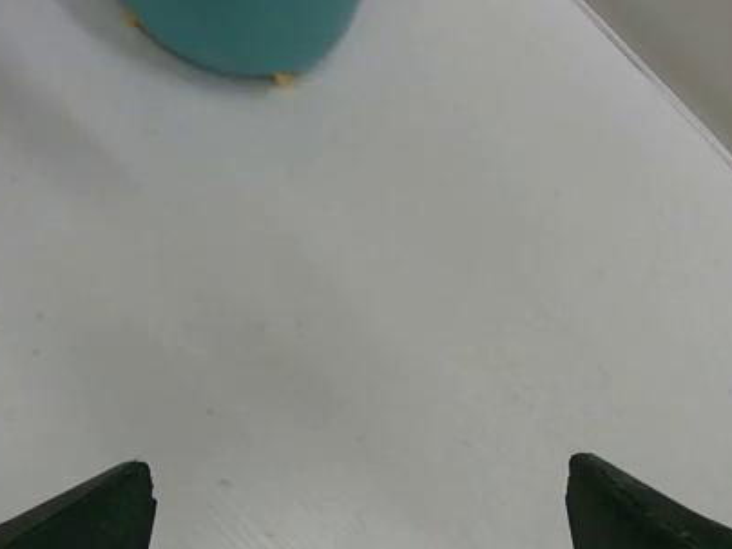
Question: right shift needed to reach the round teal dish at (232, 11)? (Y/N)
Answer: N.

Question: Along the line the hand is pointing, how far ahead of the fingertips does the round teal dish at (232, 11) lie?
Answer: 11.4 inches.

